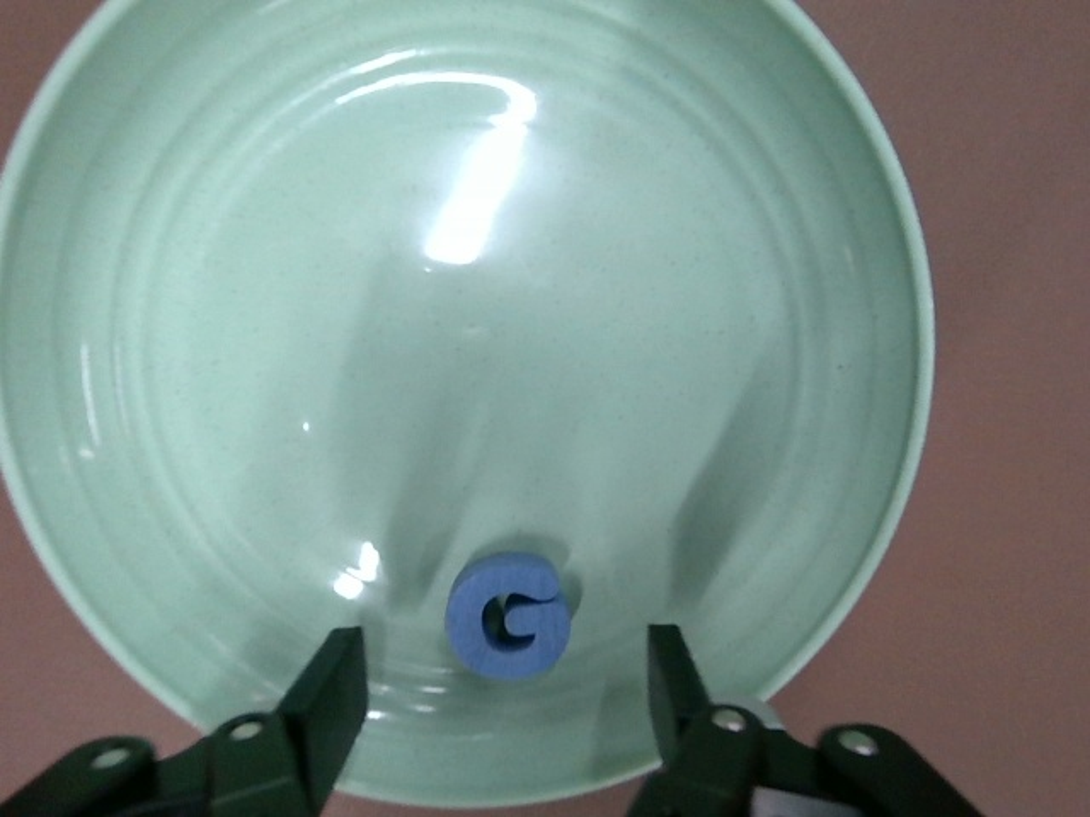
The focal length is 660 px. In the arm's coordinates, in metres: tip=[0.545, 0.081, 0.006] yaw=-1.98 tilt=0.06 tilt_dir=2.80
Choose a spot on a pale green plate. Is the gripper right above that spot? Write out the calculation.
Pale green plate: pixel (387, 290)
Where the gripper would land: (505, 650)
Gap right in the picture ≈ -0.026 m
Gap up in the picture ≈ 0.088 m
Picture right, in the arm's axes = (cos(yaw), sin(yaw)) = (cos(-1.98), sin(-1.98)) = (-0.398, -0.917)
Picture up, in the arm's axes = (-sin(yaw), cos(yaw)) = (0.917, -0.398)
Move = gap right × picture right + gap up × picture up = -0.026 × (-0.398, -0.917) + 0.088 × (0.917, -0.398) = (0.091, -0.011) m
Target = tip + move = (0.545, 0.081) + (0.091, -0.011) = (0.636, 0.070) m
Distance to move = √(0.091² + (-0.011)²) = 0.092 m
Lined up (within 0.02 m)? 0.092 ≥ 0.02, so no
